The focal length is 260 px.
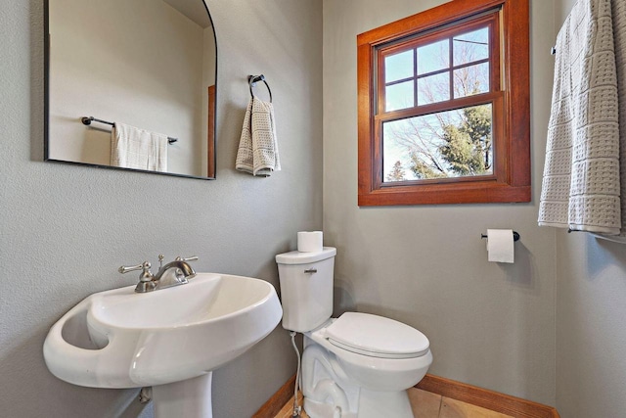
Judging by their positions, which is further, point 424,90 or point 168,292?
point 424,90

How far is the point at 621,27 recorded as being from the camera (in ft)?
2.21

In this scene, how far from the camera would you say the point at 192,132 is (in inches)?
40.4

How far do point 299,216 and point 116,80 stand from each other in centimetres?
106

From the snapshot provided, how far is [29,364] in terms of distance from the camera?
2.06ft

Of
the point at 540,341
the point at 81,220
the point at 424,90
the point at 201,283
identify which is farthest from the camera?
the point at 424,90

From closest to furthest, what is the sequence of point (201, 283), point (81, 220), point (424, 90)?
point (81, 220) → point (201, 283) → point (424, 90)

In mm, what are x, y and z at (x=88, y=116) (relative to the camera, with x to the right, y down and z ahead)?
(-643, -266, 750)

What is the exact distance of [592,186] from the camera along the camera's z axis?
682mm

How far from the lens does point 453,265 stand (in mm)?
1476

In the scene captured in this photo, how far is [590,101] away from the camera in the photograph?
27.4 inches

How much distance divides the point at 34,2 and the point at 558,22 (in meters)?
1.97

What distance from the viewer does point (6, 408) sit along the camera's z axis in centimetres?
60

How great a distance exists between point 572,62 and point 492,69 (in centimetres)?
65

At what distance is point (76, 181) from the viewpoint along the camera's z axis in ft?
2.35

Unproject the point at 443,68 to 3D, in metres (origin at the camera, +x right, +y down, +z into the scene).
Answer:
(0.79, -0.85, 1.58)

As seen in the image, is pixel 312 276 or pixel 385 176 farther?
pixel 385 176

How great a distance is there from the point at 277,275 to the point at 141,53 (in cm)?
111

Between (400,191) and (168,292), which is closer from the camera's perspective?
(168,292)

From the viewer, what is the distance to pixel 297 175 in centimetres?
160

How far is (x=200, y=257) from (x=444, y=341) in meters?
1.41

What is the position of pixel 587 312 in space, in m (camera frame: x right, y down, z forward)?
(1.02, 0.39, 0.98)

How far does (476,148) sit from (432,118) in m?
0.30
